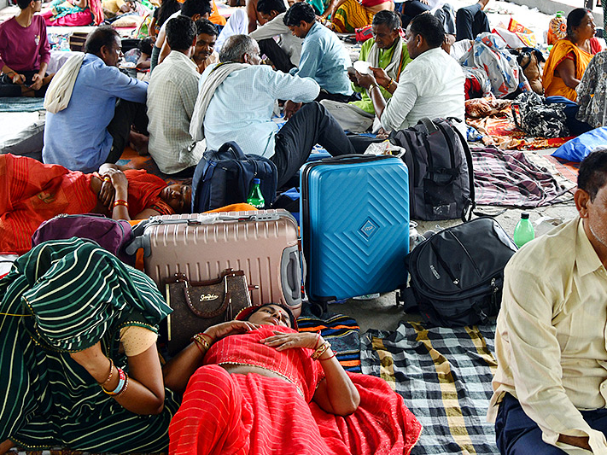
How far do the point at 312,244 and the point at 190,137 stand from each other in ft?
6.34

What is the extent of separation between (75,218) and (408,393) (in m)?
1.46

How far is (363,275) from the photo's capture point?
3745 millimetres

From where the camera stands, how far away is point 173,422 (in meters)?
2.31

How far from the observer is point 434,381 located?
10.5 ft

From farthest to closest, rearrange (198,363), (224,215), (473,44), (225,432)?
(473,44) > (224,215) > (198,363) > (225,432)

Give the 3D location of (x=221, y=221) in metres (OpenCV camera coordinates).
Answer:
(-0.32, -0.02, 3.41)

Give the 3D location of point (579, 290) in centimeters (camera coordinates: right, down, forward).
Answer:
(73, 17, 227)

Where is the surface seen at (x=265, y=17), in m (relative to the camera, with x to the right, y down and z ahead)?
(-0.32, -1.82, 7.55)

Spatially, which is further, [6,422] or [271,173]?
[271,173]

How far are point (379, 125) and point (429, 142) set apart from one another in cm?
118

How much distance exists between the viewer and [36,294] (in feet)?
7.92

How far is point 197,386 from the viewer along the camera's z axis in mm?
2332

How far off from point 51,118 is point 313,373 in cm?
329

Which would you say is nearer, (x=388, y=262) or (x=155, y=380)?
(x=155, y=380)

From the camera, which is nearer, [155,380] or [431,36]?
[155,380]

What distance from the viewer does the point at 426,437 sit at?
286cm

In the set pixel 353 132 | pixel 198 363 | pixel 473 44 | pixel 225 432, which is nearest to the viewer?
pixel 225 432

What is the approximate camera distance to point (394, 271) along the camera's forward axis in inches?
149

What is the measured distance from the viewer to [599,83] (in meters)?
5.79

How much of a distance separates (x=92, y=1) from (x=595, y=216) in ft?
36.4

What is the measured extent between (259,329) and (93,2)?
1042 centimetres

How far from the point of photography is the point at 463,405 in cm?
305
